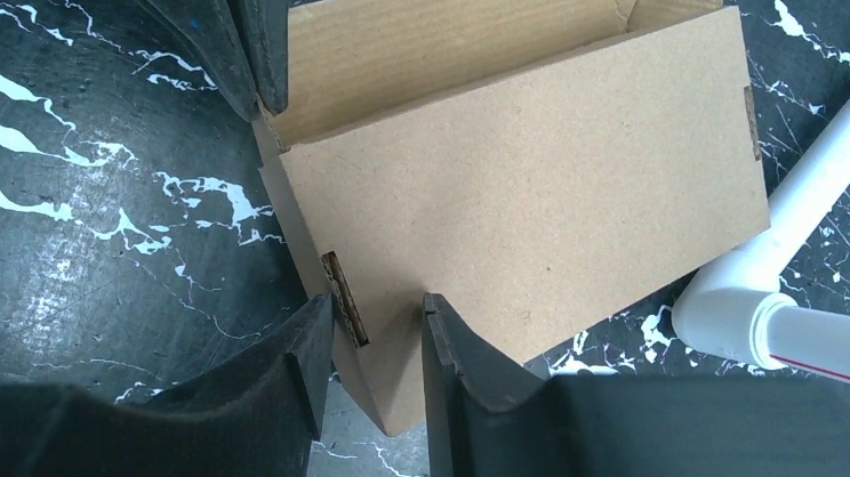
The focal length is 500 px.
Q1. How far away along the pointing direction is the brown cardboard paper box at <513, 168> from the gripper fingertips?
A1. Roughly 3.7 cm ahead of the tips.

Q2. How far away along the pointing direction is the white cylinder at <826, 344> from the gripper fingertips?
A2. Roughly 0.5 cm ahead of the tips.

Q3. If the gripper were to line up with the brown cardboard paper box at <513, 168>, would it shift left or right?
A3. Confirmed: right.

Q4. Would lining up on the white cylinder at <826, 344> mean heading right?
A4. yep

